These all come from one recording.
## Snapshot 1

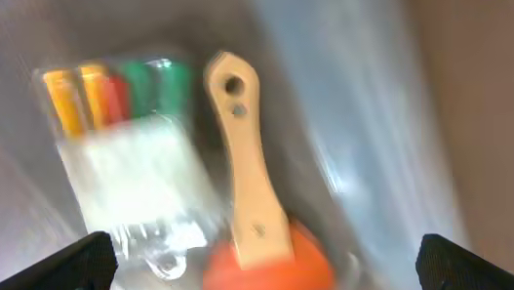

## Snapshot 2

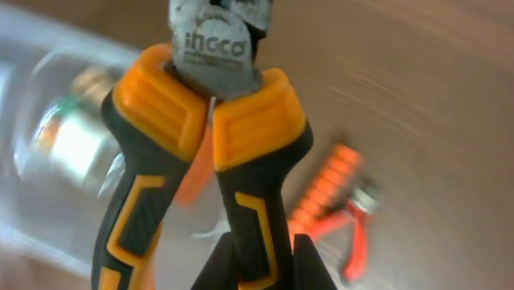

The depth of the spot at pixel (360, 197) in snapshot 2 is 32.8 cm.
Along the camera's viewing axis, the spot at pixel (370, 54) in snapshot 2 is 32.2 cm out.
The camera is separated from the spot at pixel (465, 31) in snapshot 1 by 20.2 cm.
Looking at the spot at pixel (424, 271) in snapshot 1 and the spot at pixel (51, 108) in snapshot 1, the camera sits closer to the spot at pixel (424, 271) in snapshot 1.
